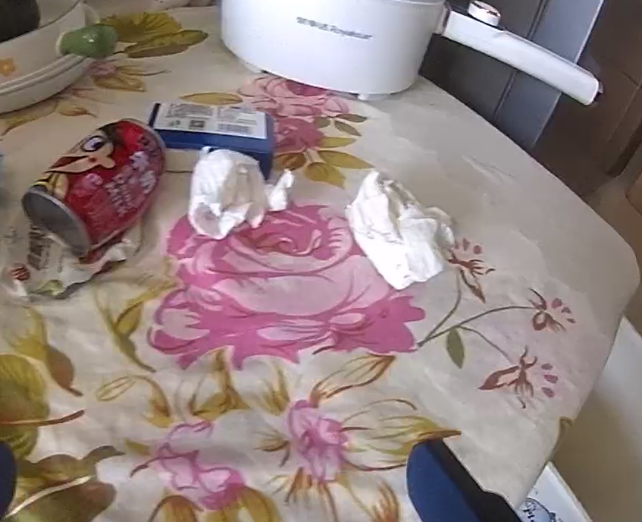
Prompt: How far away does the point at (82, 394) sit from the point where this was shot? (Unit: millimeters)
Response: 199

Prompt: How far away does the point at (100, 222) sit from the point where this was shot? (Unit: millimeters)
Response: 229

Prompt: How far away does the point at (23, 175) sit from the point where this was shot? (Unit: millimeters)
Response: 281

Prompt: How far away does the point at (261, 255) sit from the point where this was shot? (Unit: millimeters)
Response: 279

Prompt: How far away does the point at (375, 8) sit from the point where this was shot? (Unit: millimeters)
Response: 356

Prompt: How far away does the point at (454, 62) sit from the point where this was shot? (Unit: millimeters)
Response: 622

